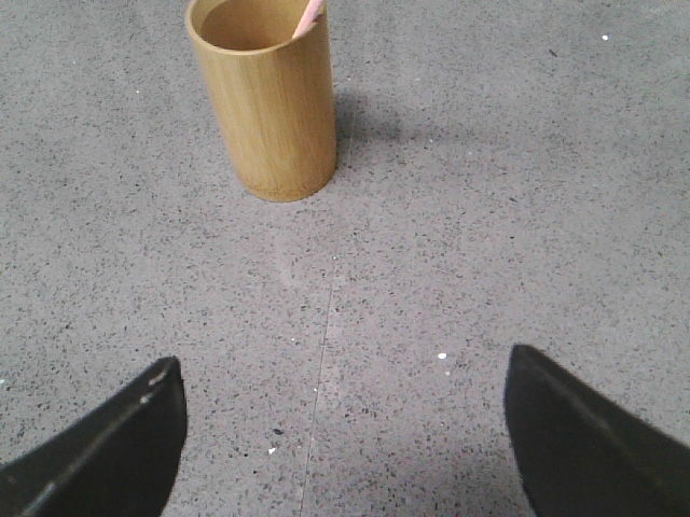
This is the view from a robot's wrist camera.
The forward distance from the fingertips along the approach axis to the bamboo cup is 209 mm.
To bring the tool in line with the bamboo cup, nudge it left.
